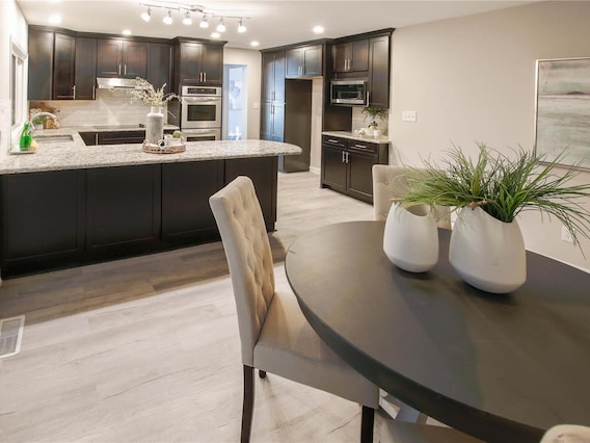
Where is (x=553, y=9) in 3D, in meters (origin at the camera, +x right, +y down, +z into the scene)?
(2.29, -1.88, 3.87)

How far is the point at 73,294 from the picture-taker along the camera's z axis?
3.00m

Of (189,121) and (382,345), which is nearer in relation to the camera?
(382,345)

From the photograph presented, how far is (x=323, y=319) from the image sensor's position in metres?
1.21

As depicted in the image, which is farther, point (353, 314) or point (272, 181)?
point (272, 181)

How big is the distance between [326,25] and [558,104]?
2.94 m

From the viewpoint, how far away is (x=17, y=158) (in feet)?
10.8

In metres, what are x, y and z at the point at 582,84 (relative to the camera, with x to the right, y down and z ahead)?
(2.36, -1.12, 3.59)

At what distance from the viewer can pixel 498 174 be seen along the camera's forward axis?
136cm

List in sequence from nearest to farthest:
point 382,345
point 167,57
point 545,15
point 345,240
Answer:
point 382,345
point 345,240
point 545,15
point 167,57

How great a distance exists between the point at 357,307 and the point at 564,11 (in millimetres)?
3891

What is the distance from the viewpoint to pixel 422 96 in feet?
17.4

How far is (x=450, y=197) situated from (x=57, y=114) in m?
6.94

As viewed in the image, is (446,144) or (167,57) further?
(167,57)

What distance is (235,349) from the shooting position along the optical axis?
7.78ft

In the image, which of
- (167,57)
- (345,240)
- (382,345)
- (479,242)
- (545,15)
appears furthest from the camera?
(167,57)

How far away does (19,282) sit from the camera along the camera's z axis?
3.16 metres

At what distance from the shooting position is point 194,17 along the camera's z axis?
518 centimetres

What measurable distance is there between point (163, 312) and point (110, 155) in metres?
1.52

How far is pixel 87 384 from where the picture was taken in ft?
6.70

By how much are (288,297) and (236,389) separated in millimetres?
532

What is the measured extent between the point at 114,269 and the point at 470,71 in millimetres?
4036

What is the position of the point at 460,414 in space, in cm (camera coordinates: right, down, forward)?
(34, 39, 89)
